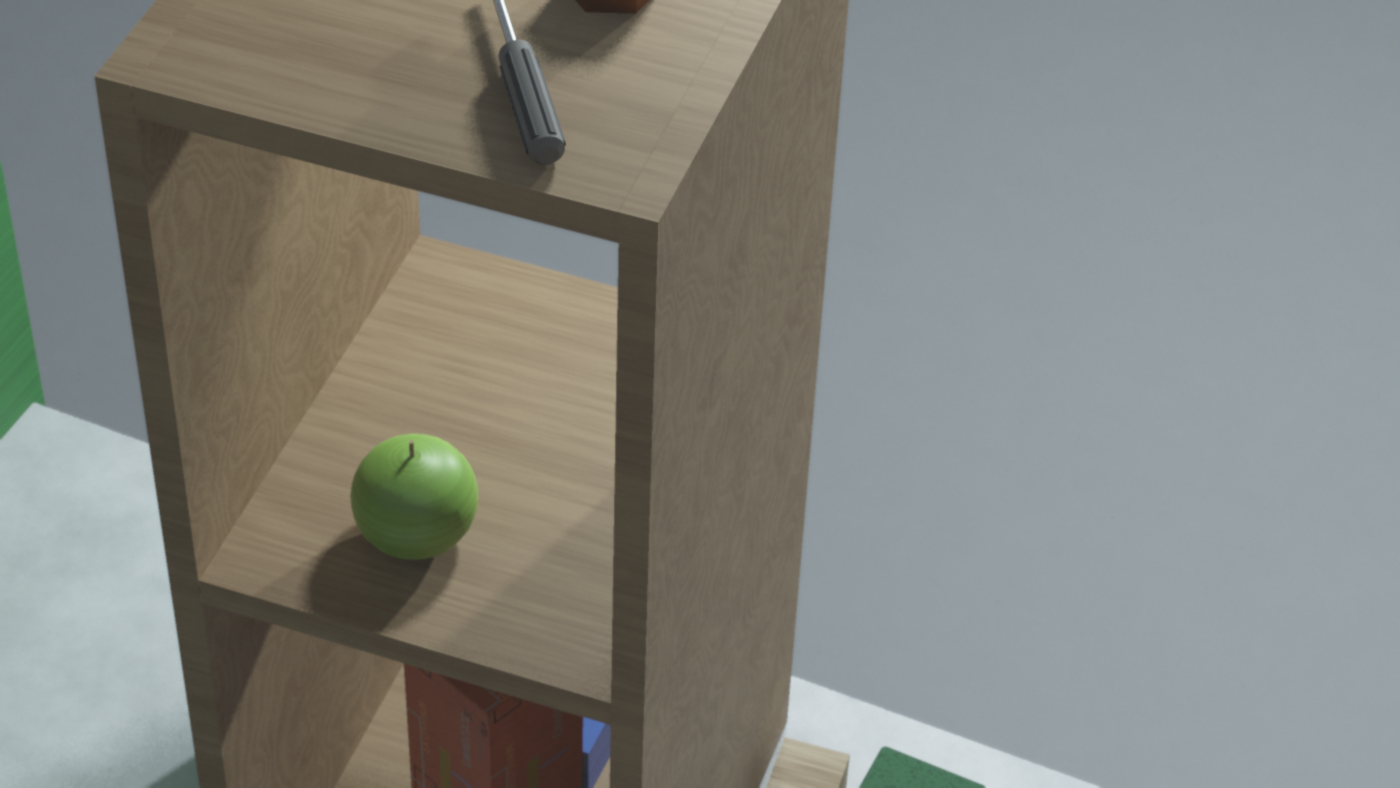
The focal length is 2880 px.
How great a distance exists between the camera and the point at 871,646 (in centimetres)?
296.0

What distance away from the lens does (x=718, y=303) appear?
1.310 m

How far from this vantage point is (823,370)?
3.245 metres

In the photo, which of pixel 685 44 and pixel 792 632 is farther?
pixel 792 632

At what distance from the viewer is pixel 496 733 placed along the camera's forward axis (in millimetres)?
1530

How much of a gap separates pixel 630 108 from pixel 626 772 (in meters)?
0.372

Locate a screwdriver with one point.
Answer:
[529,95]

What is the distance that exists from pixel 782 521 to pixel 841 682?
1336 mm

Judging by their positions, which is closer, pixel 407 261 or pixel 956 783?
pixel 407 261

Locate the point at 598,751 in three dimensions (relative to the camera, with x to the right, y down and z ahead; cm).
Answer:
(-6.1, 21.5, 173.4)

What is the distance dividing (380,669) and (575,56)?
631mm

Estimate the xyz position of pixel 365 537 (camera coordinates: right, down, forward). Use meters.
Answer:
(-0.167, 0.072, 1.438)

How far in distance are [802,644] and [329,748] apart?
4.228 ft

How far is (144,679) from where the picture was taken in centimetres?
181.8

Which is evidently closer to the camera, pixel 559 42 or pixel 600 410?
pixel 559 42

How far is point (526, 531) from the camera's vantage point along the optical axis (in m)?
1.470

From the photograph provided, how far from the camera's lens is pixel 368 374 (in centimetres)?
154.6

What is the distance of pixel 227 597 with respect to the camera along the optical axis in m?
1.441
